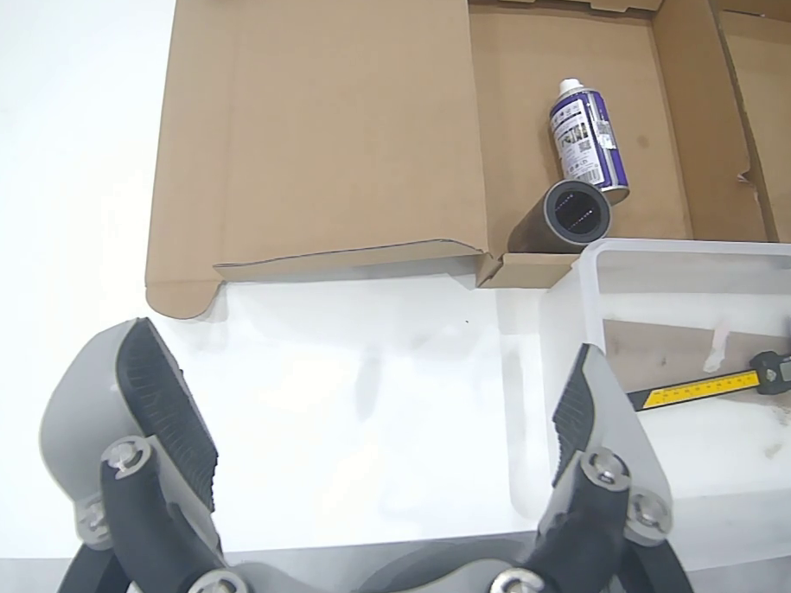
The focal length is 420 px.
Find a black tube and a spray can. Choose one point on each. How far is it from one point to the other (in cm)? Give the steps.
Black tube: pixel (571, 216), depth ≈ 30.6 cm
Spray can: pixel (583, 134), depth ≈ 33.1 cm
Difference across the image ≈ 7.8 cm
Depth difference = 33.1 - 30.6 = 2.5 cm
Straight-line distance = √(difference across the image² + depth difference²) = √(7.8² + 2.5²) = 8.2 cm
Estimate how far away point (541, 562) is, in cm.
6.8
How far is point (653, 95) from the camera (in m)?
0.388
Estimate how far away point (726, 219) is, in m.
0.327
